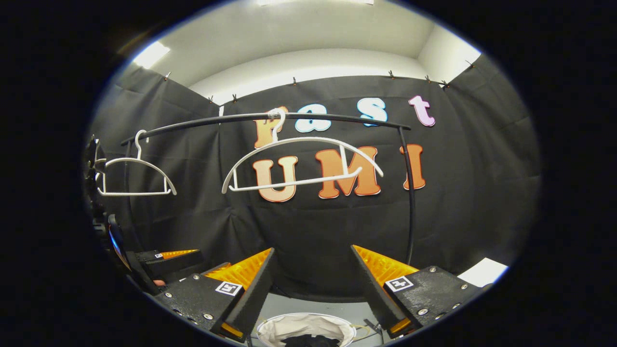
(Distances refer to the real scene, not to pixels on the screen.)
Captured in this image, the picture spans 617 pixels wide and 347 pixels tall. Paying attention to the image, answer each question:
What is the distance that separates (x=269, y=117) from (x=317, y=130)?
71.9cm

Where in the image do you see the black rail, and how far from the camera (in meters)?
(267,116), 0.336 meters

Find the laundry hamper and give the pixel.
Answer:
(272,327)

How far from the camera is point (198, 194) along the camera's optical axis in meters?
0.842

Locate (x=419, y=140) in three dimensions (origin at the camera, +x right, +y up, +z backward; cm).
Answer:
(70.9, 27.3, -78.3)

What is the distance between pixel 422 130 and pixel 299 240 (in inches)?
45.56

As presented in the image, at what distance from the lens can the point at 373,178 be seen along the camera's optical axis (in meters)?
0.842

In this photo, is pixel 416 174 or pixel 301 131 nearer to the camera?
pixel 416 174

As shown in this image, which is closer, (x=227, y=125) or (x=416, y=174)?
(x=416, y=174)

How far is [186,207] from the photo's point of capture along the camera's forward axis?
2.434 feet

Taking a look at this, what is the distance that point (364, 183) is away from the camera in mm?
849

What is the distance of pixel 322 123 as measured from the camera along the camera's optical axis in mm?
1013

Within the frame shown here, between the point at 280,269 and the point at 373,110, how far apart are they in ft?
4.646

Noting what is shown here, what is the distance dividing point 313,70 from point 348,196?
1.249m

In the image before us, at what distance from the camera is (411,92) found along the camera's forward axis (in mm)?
812

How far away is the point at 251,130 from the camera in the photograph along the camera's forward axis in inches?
43.30

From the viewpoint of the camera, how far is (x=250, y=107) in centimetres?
110.9

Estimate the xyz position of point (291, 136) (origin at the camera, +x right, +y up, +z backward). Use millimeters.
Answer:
(-128, 326, -1037)

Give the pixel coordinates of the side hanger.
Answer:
[135, 175]
